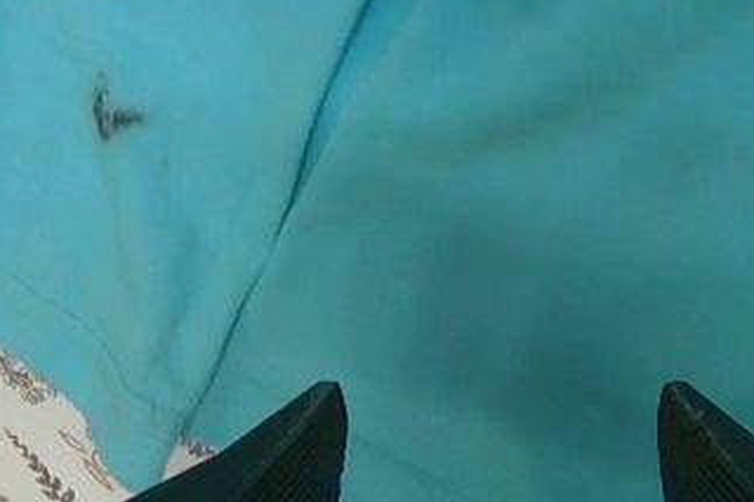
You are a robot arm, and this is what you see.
> Forward distance along the gripper's axis, fingertips to the teal fabric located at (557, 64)? A rough figure will do. Don't use digits.
five centimetres
> How far to the left or right of where the gripper is pointing is the teal fabric? A rough figure will do. Don't use digits.
right: one centimetre
